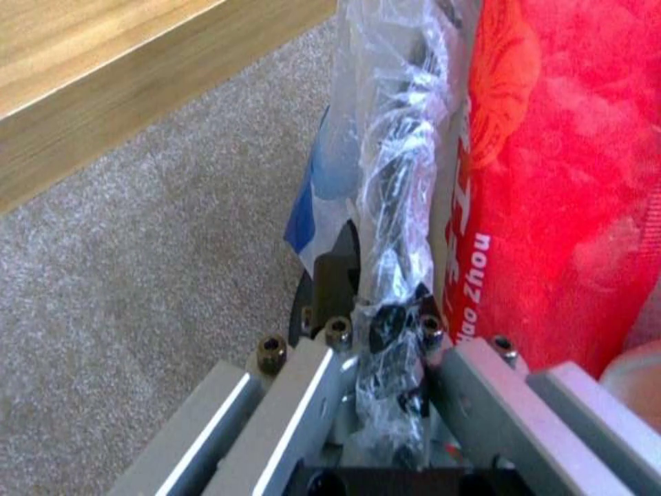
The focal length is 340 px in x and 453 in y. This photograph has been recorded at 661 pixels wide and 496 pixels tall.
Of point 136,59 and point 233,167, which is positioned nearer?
point 136,59

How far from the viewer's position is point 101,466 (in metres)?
0.267

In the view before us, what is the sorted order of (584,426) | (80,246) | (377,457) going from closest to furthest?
(584,426) → (377,457) → (80,246)

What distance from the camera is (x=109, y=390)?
0.896 ft

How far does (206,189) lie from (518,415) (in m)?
0.292

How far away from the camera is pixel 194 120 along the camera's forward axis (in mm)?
312

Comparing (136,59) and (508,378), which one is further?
(136,59)

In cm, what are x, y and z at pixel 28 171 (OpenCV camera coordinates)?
(-21.8, -4.2, 24.3)

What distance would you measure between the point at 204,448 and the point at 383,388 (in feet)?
0.173

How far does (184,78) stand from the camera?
28.0cm

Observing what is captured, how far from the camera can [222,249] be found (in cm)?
30.9

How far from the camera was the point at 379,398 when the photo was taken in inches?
3.97

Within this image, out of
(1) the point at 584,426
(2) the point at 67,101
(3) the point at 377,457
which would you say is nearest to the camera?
(1) the point at 584,426

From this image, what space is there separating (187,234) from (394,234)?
0.243 meters

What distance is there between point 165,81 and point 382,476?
0.911 feet

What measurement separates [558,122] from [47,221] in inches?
13.62

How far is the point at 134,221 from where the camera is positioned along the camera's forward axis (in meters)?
0.290

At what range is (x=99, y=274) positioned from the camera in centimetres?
27.9

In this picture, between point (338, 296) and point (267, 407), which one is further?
point (338, 296)

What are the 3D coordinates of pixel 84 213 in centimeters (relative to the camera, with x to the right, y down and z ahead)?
(-20.5, -2.3, 28.0)

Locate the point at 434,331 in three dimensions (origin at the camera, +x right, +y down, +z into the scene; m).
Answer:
(0.032, 0.018, 0.100)

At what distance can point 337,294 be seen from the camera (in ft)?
0.366

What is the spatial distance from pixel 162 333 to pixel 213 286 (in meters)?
0.051
